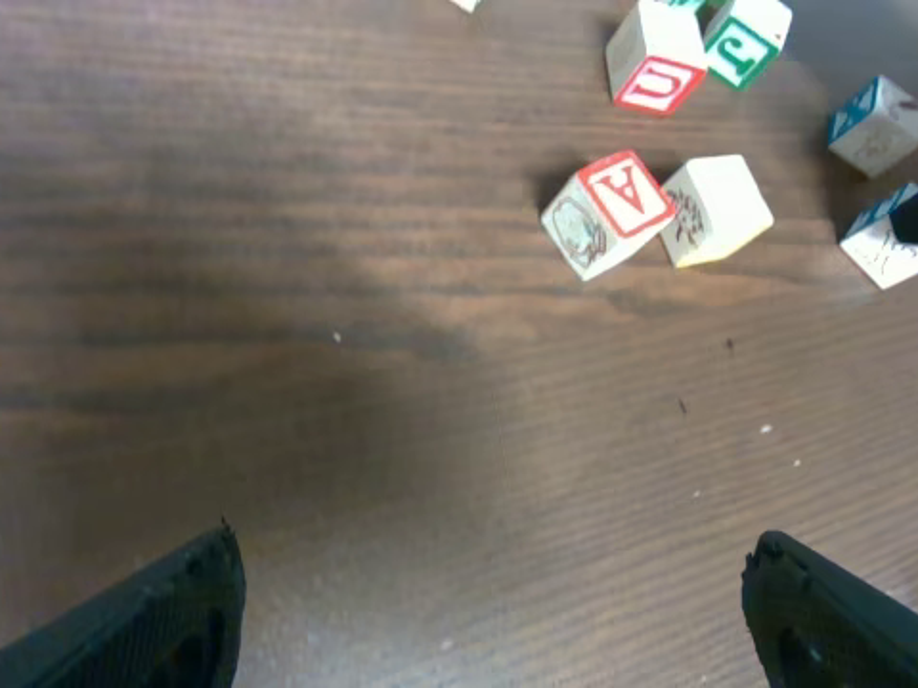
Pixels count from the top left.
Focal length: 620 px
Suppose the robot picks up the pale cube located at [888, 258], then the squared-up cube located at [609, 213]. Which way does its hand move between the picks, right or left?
left
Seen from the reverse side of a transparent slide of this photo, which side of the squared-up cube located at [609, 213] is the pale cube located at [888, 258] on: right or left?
left
